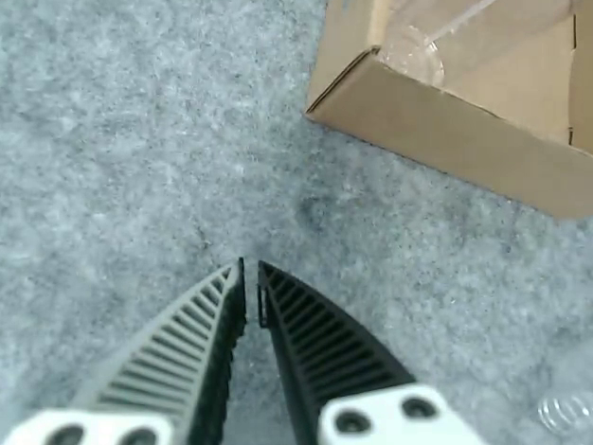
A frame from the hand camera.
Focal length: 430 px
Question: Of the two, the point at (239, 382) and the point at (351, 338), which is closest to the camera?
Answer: The point at (351, 338) is nearer the lens.

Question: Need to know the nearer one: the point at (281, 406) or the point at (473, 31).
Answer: the point at (281, 406)

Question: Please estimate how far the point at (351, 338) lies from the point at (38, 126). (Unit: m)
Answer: 0.127 metres or so.

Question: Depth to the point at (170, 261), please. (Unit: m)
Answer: I'd estimate 0.151 metres.

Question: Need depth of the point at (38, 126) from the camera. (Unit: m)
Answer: About 0.147 metres.

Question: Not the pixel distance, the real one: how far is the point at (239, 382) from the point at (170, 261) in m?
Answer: About 0.049 metres apart.

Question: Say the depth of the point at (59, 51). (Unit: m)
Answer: Roughly 0.153 metres.

